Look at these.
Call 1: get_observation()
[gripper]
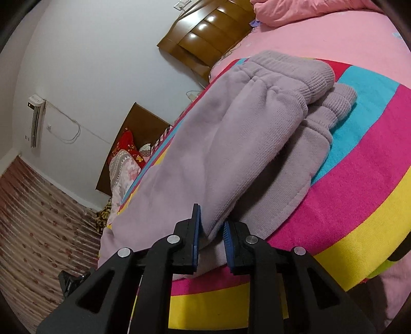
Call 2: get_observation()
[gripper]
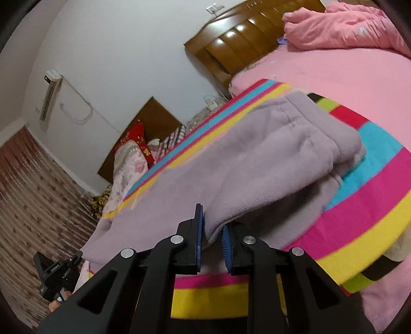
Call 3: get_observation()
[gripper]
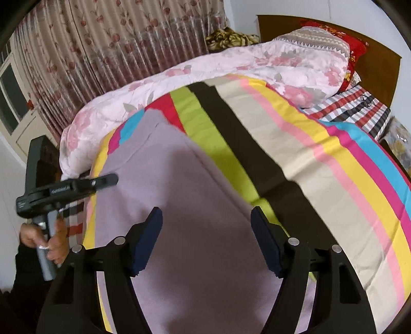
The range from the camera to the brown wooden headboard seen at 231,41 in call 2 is 1.06 metres.
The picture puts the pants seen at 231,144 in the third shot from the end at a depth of 0.12 metres.
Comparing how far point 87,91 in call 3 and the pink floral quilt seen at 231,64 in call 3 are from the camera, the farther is point 87,91 in call 3.
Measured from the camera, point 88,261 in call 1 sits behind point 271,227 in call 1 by 1.29 metres.
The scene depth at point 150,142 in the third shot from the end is 1.70 metres.
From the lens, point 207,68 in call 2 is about 1.27 metres away.
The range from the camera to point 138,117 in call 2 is 1.57 metres.
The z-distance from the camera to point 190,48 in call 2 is 1.15 metres.
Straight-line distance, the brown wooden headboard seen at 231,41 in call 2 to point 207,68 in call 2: 0.36 metres.
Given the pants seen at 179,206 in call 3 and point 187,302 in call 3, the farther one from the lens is the pants seen at 179,206 in call 3.
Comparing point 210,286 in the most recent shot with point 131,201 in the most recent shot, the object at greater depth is point 131,201 in the most recent shot.
